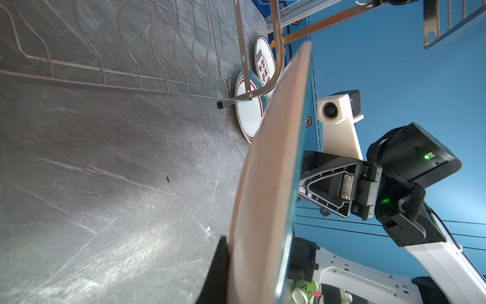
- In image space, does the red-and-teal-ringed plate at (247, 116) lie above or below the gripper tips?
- above
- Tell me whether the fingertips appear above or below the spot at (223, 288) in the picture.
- above
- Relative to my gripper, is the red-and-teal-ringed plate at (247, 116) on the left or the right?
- right
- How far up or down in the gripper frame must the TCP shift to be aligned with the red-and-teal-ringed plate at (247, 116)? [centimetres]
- down by 4.9 centimetres
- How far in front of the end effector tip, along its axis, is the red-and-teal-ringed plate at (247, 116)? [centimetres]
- 40.4 centimetres
